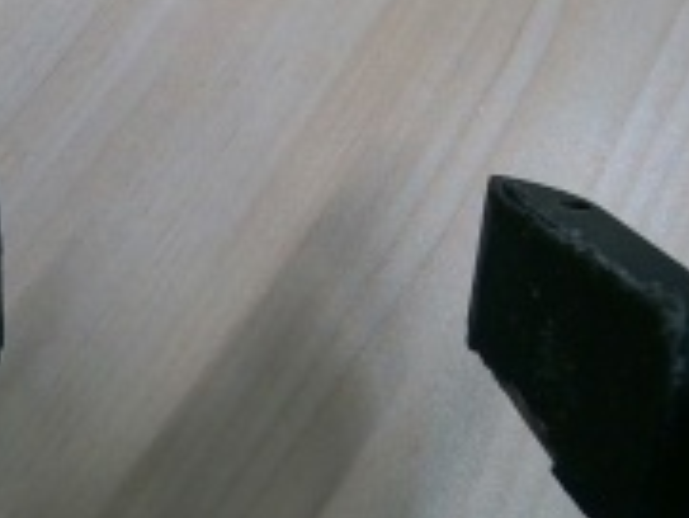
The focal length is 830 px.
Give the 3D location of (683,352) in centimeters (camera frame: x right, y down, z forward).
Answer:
(2.6, 0.7, 7.3)

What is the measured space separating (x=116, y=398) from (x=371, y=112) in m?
0.062

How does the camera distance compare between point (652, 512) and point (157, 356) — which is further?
point (157, 356)

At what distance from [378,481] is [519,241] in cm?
4.8

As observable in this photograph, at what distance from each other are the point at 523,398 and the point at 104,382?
0.182 feet

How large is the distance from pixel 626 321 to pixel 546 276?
1.2cm

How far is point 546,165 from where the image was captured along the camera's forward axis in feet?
0.480

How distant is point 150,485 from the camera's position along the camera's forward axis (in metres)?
0.114

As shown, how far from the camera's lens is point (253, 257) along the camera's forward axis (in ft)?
0.413

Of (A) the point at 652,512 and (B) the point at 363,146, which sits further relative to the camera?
(B) the point at 363,146

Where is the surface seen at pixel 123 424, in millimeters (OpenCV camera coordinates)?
(-31, 23, 114)

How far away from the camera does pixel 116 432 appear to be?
114mm

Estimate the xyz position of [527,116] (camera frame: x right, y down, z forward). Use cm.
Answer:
(3.0, -2.5, 14.8)

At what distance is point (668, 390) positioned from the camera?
0.074 meters

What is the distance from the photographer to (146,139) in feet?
0.410

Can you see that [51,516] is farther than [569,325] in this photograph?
Yes

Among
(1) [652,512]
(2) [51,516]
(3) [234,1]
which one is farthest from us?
(3) [234,1]

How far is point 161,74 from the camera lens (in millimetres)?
128

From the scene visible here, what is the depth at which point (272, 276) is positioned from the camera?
4.97 inches

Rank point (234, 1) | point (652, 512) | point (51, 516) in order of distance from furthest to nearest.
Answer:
1. point (234, 1)
2. point (51, 516)
3. point (652, 512)

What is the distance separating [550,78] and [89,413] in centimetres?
9.6

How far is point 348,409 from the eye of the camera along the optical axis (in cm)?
12.5
